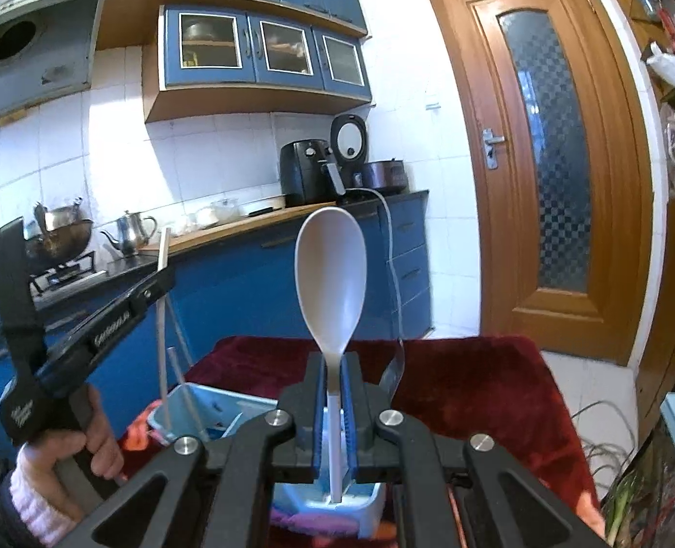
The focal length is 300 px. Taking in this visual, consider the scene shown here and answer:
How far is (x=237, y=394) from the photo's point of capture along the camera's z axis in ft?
0.744

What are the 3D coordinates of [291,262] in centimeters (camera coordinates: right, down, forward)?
(-14.1, -3.4, 90.0)

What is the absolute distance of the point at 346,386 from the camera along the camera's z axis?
0.099 meters

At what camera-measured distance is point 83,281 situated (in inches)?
19.31

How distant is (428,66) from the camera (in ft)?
3.753

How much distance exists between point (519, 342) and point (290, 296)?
2.202 ft

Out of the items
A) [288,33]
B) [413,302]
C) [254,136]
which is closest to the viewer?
[288,33]

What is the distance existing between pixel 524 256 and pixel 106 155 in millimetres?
1799

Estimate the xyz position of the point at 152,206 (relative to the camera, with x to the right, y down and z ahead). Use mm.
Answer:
(-731, -275, 997)

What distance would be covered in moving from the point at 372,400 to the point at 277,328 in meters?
0.826

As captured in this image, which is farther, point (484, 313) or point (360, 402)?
point (484, 313)

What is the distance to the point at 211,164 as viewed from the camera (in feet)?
3.805

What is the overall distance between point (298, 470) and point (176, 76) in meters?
1.101

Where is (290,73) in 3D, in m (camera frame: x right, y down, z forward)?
(-0.189, -0.847, 1.031)

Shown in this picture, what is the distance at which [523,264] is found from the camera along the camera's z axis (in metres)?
1.160

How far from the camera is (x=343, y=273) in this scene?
0.125m

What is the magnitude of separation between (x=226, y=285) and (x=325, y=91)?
3.281ft

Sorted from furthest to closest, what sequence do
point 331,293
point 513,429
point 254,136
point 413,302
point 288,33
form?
point 413,302 > point 254,136 > point 288,33 > point 513,429 > point 331,293

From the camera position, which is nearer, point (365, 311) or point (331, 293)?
point (331, 293)

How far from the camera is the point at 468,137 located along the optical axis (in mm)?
1153

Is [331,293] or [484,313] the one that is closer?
[331,293]

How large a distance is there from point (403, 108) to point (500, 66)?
0.567 meters

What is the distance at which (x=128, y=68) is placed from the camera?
0.792 m
